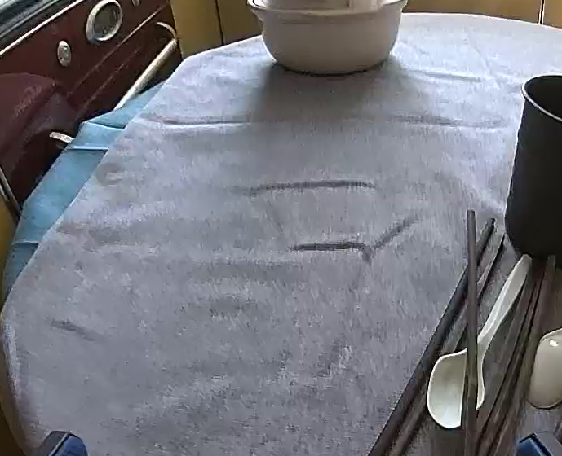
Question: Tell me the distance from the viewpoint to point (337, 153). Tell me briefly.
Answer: The depth of point (337, 153) is 16.2 inches.

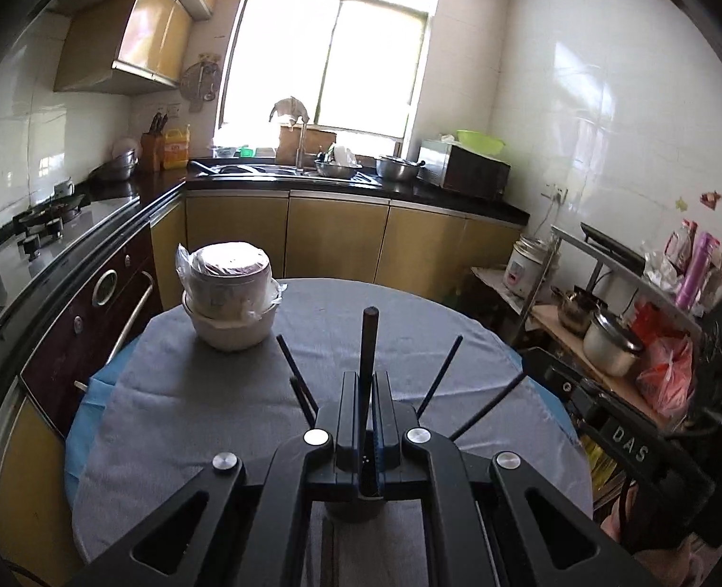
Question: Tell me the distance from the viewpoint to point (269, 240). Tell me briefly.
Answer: The depth of point (269, 240) is 45.0 inches.

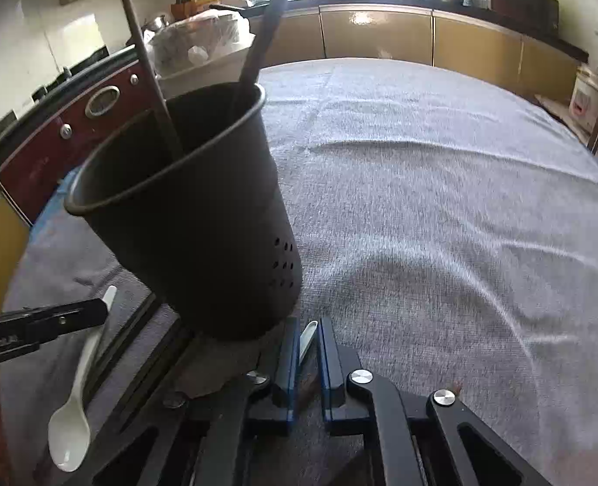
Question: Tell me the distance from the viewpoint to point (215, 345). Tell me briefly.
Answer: The depth of point (215, 345) is 5.2 inches.

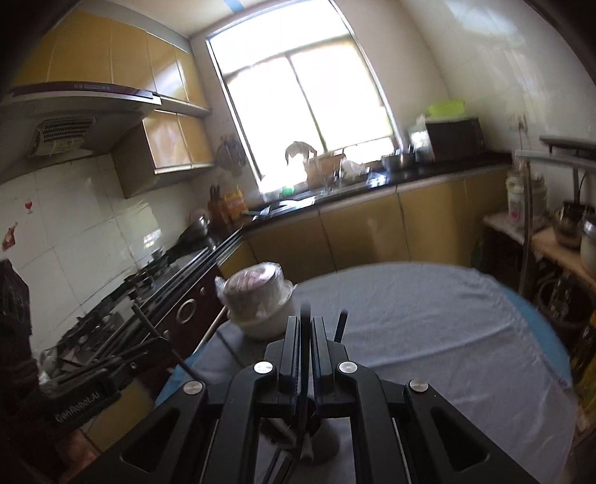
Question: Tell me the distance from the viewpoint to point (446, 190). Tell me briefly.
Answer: The depth of point (446, 190) is 39.8 inches.

